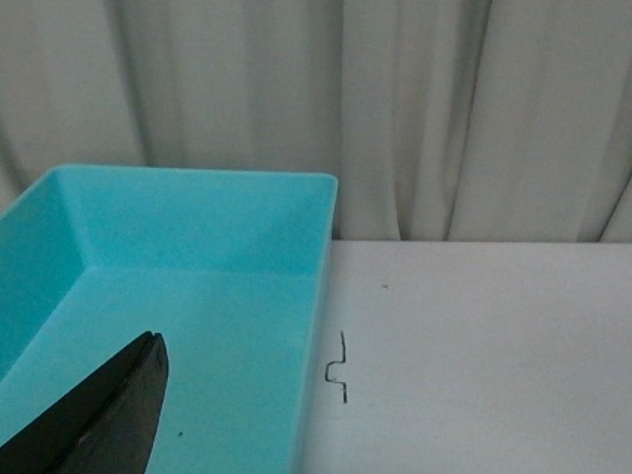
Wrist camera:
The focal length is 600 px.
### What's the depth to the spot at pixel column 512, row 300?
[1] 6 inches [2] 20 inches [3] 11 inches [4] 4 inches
2

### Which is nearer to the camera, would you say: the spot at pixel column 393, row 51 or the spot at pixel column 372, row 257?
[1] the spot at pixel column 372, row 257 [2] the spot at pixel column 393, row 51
2

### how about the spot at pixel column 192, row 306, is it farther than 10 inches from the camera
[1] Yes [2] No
1

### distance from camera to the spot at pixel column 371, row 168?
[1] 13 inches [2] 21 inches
2

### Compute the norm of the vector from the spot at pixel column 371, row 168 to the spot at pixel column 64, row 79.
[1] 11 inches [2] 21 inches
1

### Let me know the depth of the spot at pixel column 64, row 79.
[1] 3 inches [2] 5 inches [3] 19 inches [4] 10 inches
3

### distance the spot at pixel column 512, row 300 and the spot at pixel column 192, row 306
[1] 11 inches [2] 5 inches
1

